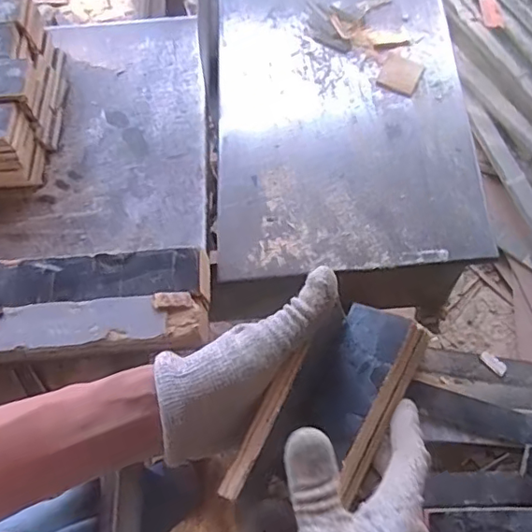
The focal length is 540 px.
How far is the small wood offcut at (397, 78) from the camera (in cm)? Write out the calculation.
Edges: (380, 67), (418, 83)
Actual size ≈ 6.7 cm
Size in the image = √((418 − 380)² + (83 − 67)²) = 41 px
Distance = focal length × actual size ÷ size in the image = 540 × 6.7 ÷ 41 = 88.2 cm
